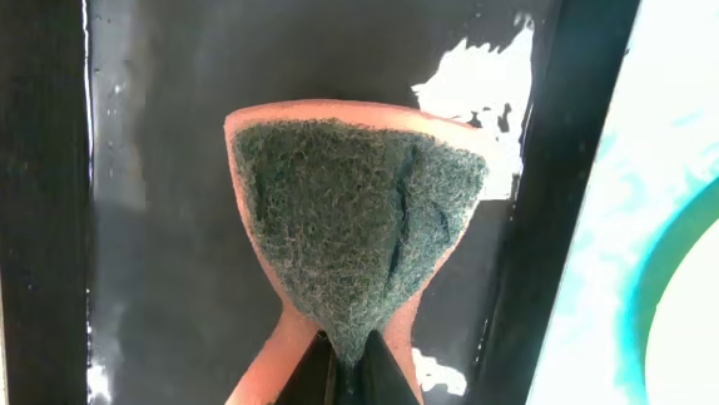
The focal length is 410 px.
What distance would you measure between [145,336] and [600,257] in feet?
0.65

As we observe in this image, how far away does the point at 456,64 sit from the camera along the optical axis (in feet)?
0.48

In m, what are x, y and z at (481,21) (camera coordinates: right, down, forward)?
(0.043, -0.063, 0.144)

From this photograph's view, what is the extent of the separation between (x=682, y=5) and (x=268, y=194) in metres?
0.15

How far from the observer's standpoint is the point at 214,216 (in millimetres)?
166

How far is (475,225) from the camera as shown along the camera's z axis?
0.16 m

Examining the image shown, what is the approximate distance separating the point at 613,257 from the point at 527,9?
0.10 meters

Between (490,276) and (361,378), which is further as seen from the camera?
(490,276)

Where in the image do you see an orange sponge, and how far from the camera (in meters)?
[352, 218], 0.083 meters

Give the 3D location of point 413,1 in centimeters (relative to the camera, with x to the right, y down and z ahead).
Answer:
(1.9, -7.0, 14.3)

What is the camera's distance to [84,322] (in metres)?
0.18

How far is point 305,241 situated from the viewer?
84 mm

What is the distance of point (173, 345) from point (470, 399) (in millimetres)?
134

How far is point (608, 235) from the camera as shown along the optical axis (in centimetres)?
16.1

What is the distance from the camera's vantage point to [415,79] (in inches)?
5.89

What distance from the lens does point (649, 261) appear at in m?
0.16

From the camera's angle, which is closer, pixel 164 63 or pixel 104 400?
pixel 164 63

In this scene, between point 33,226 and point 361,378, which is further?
point 33,226
